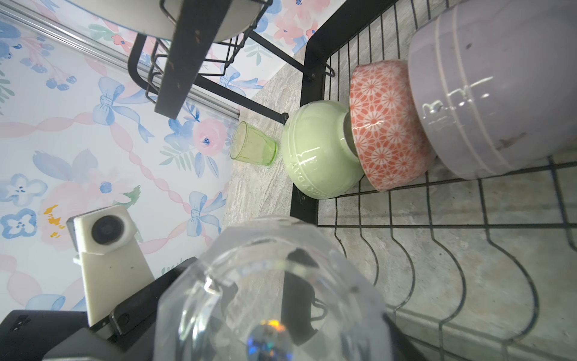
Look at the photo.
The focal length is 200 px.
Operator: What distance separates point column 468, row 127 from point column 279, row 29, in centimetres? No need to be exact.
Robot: That's roughly 50 cm.
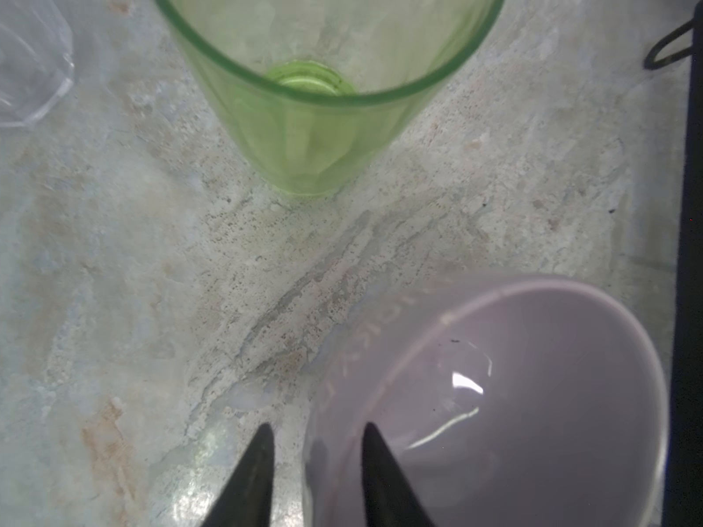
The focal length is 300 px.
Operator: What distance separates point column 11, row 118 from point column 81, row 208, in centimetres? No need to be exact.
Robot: That's roughly 5 cm.
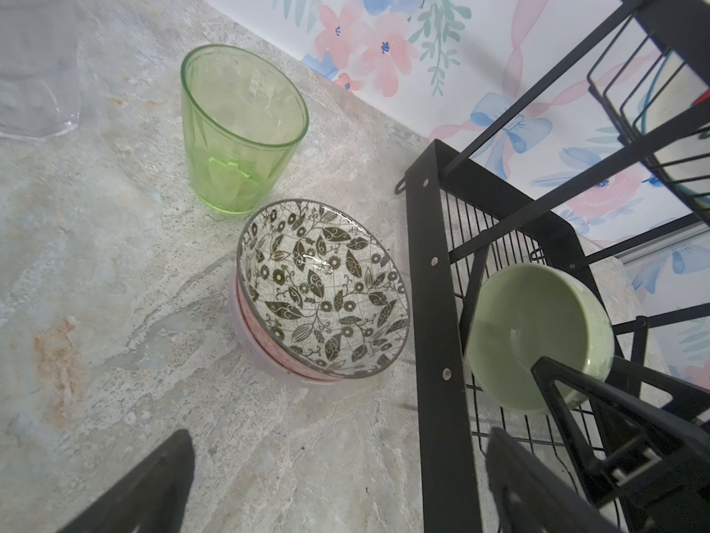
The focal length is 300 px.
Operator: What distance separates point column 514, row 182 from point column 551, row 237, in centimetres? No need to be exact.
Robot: That's roughly 17 cm.
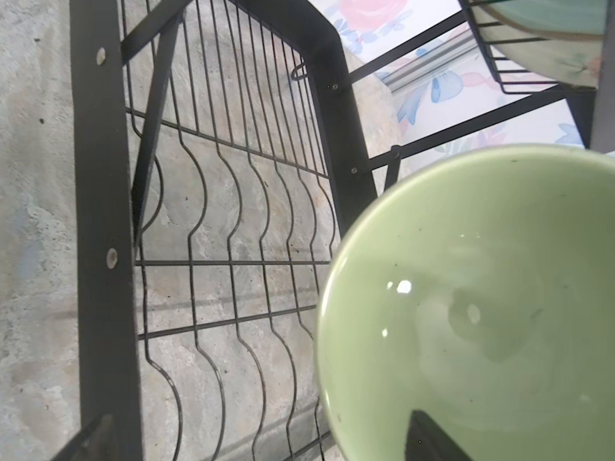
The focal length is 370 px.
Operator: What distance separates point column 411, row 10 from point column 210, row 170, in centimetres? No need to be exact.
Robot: That's roughly 55 cm.
